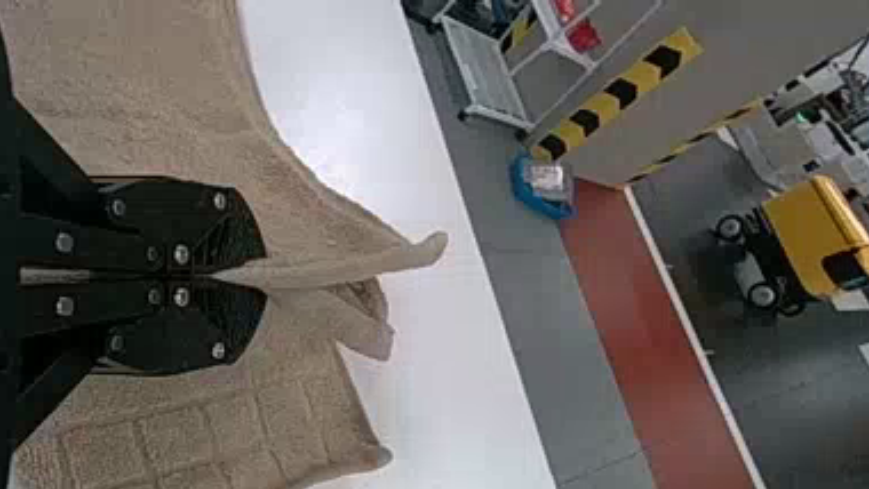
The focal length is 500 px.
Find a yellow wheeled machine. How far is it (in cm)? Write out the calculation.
Location: (812, 257)
Edges: (779, 197), (822, 298)
Apparent span = √((822 - 779)² + (298 - 197)²) = 110 px
True span ≈ 72.8 cm
Distance from the camera = focal length × true span / apparent span = 500 × 72.8 / 110 = 330.9 cm
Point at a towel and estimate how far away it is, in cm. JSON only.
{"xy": [163, 460], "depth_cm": 23.5}
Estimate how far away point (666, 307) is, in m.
2.581
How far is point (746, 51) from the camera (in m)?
1.976
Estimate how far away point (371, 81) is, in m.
0.483
